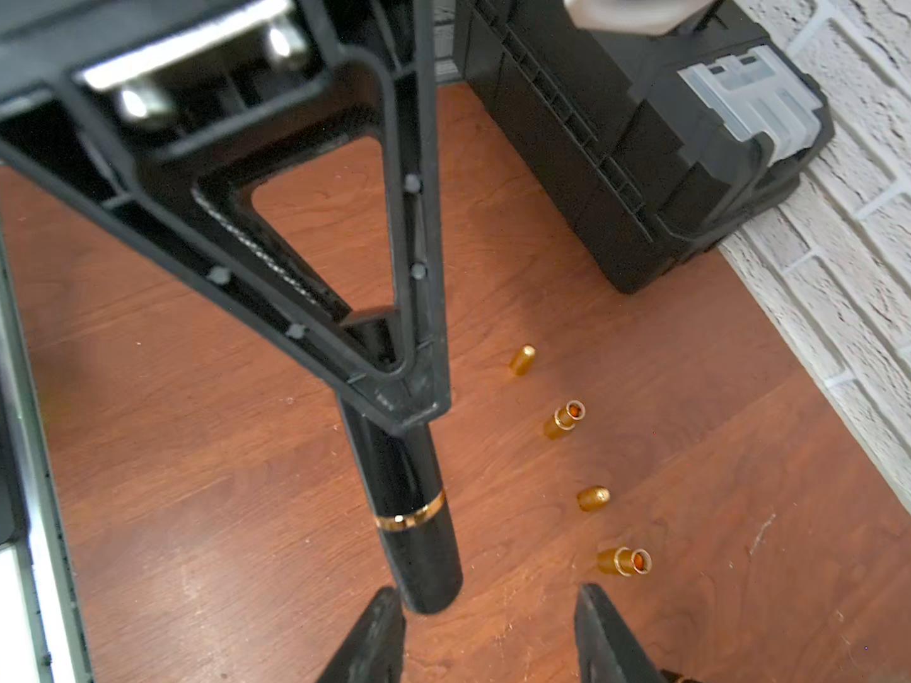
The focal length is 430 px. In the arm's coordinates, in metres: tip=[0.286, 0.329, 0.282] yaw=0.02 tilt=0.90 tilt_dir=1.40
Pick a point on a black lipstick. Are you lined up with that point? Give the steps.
Black lipstick: pixel (415, 522)
Spot straight below the gripper: (415, 583)
Gap right in the picture ~ -0.019 m
Gap up in the picture ~ 0.019 m
Picture right, in the arm's axes = (cos(yaw), sin(yaw)) = (cos(0.02), sin(0.02)) = (1.000, 0.020)
Picture up, in the arm's axes = (-sin(yaw), cos(yaw)) = (-0.020, 1.000)
Move = gap right * picture right + gap up * picture up = -0.019 * (1.000, 0.020) + 0.019 * (-0.020, 1.000) = (-0.019, 0.019) m
New position = tip + move = (0.286, 0.329) + (-0.019, 0.019) = (0.267, 0.348) m
Length of the move = sqrt((-0.019)**2 + 0.019**2) = 0.027 m
Lined up (within 0.02 m)? 0.027 >= 0.02, so no
